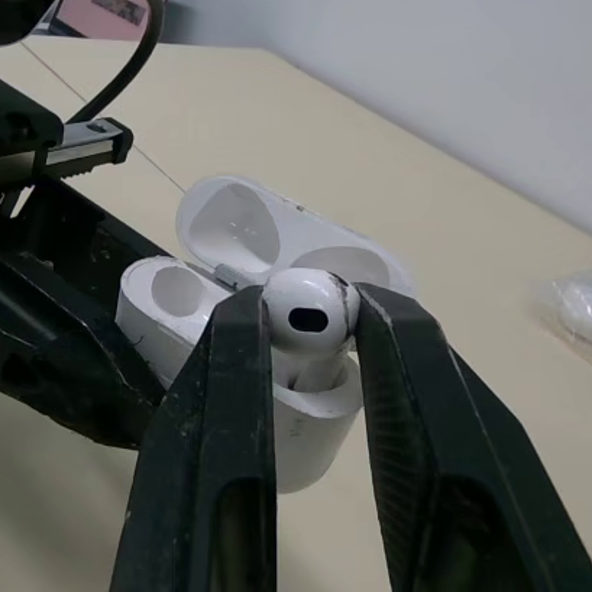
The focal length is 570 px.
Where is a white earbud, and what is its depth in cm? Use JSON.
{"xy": [311, 303], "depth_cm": 9.4}
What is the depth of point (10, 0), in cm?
12.3
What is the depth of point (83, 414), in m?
0.101
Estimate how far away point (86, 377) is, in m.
0.099
